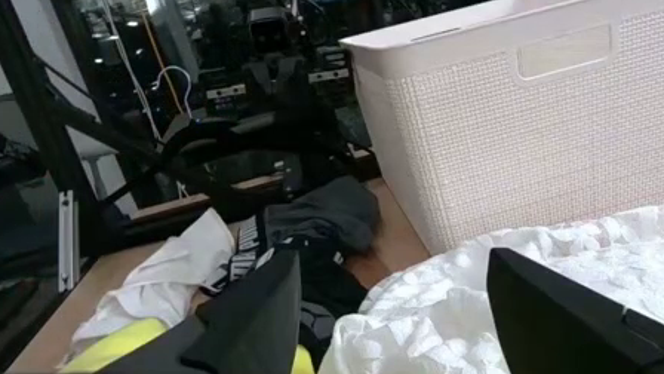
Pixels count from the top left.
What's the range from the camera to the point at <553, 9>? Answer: about 36.8 centimetres
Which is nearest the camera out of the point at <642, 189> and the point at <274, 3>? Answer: the point at <642, 189>
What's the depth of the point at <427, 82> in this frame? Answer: about 38.2 centimetres
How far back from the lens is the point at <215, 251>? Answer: about 60.1 centimetres
